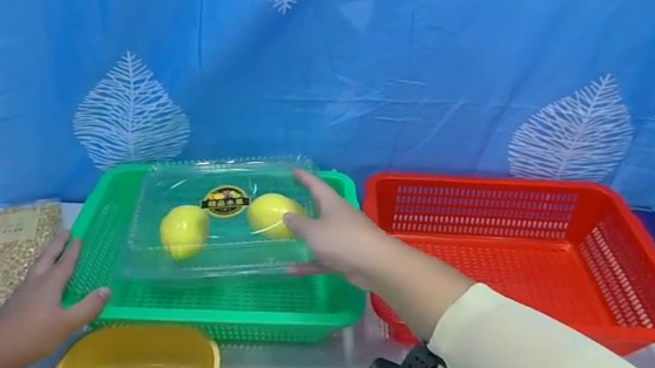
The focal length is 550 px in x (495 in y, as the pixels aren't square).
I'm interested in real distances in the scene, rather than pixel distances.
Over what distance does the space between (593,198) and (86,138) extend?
2.333ft

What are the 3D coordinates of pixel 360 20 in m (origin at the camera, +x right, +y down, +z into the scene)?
(0.041, -0.229, 0.677)

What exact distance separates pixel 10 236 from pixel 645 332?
0.777 metres

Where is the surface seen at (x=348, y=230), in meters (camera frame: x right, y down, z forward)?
(0.019, 0.046, 0.514)

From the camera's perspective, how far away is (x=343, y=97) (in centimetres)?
75.2

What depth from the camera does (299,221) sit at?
0.563 meters

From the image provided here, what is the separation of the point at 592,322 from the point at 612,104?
312 millimetres

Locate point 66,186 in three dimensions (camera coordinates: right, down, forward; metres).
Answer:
(-0.386, 0.004, 0.798)

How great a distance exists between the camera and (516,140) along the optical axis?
0.796 meters

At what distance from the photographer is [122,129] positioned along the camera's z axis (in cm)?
74.3

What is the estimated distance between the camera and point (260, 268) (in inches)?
23.80

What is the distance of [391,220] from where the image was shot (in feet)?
2.716

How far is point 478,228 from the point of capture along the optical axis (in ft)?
2.781

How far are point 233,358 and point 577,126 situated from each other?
56.1cm

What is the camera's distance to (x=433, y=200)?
2.631ft

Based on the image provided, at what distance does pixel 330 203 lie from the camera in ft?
1.890

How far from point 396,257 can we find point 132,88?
1.454 feet

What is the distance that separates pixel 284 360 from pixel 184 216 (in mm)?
218
